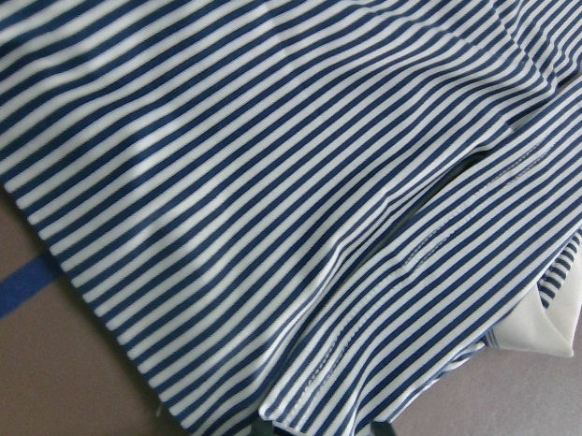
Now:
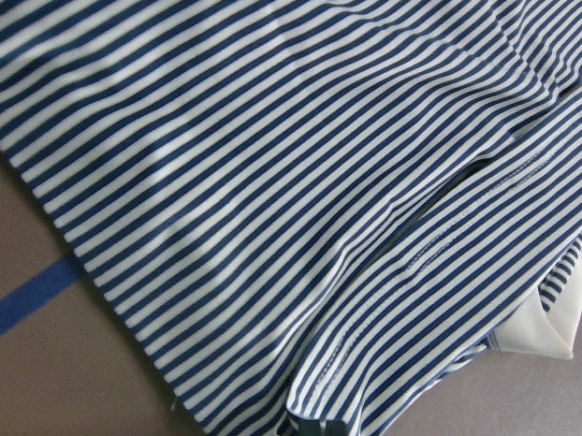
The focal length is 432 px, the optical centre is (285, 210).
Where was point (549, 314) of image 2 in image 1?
[548, 311]
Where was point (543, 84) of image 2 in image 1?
[541, 74]
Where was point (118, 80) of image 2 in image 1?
[96, 67]
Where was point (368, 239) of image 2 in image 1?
[362, 235]
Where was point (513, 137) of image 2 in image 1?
[511, 128]
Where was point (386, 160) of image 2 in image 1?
[381, 152]
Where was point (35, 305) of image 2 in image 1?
[8, 308]
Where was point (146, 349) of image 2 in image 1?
[129, 353]
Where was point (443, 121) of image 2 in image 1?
[440, 111]
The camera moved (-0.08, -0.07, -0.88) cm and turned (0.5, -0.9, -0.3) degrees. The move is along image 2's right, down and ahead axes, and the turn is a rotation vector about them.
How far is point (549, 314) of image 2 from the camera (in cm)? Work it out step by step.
Match in image 1: (548, 311)
Lens distortion: small
Without the rotation = (548, 311) rotated by (-0.5, 0.9, 0.3) degrees = (557, 317)
Parallax in x = 557 - 549 = 8 px, too small to triangulate
Depth by eye ~ 23.4 cm
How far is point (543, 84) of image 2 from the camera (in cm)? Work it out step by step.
Match in image 1: (541, 74)
Lens distortion: small
Without the rotation = (541, 74) rotated by (-0.5, 0.9, 0.3) degrees = (550, 78)
Parallax in x = 550 - 543 = 7 px, too small to triangulate
Depth by eye ~ 24.0 cm
